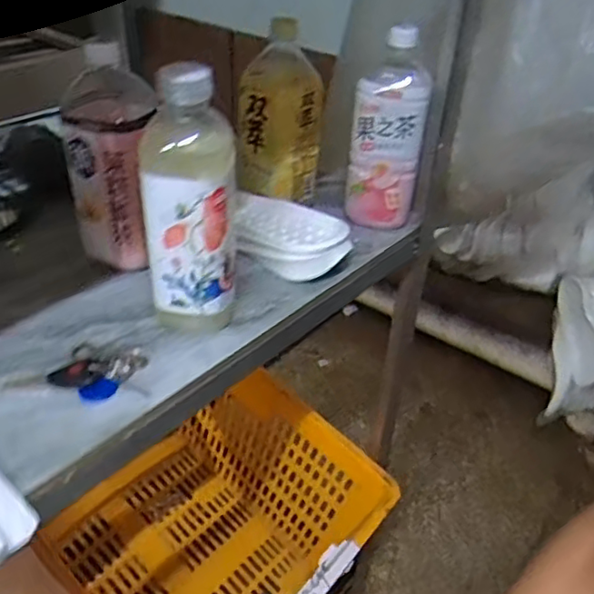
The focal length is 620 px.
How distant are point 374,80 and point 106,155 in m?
0.292

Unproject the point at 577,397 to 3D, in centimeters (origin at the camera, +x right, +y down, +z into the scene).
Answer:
(64.5, 23.1, 143.4)

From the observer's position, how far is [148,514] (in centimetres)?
126.6

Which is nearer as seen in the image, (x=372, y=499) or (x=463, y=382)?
(x=372, y=499)

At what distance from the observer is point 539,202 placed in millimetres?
1552

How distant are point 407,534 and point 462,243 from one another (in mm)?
764

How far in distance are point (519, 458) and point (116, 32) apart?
1.436m

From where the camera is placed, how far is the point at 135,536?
1.231 m

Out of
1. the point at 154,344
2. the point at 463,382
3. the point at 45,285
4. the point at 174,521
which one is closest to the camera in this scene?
the point at 154,344

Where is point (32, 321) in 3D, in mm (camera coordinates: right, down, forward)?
(-252, 24, 594)

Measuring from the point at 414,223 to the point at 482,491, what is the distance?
3.558 feet

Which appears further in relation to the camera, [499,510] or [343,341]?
[343,341]

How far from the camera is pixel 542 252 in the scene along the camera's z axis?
5.332ft

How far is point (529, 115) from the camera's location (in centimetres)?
58.2

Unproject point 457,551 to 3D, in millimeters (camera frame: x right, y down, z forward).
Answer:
(382, 608, 1487)

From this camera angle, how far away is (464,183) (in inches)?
28.66

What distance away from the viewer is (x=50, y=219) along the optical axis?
0.739 meters

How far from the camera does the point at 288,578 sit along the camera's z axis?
4.129 feet

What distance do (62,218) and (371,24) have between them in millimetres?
439

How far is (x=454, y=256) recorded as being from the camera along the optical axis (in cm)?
175.6

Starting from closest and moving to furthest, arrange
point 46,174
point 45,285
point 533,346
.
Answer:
point 45,285
point 46,174
point 533,346

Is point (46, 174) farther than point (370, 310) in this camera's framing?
No

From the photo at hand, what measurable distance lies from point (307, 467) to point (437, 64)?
741mm
